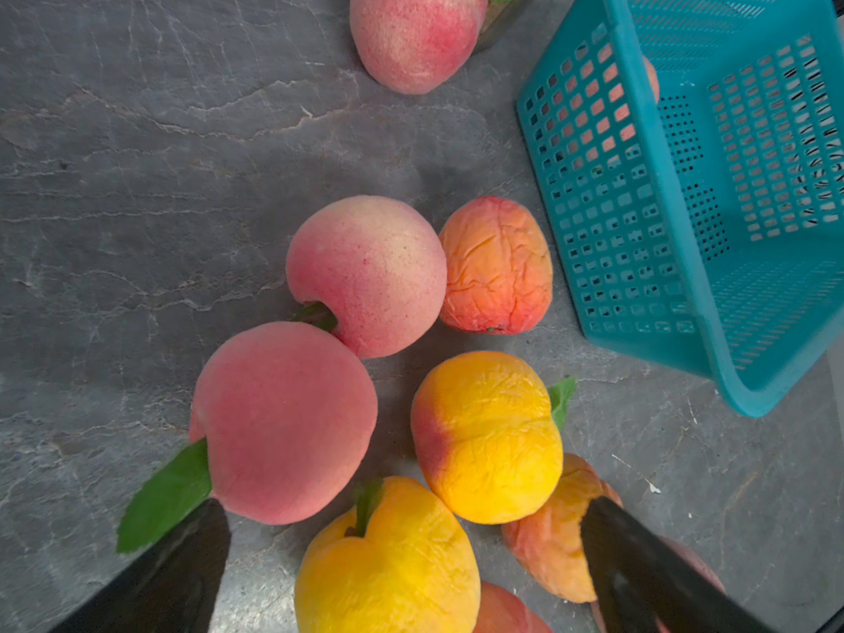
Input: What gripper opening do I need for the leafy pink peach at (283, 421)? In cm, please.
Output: 6.5
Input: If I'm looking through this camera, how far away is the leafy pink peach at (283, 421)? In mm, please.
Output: 124
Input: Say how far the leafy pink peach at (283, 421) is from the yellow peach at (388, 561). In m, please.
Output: 0.067
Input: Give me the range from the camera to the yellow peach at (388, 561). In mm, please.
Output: 142
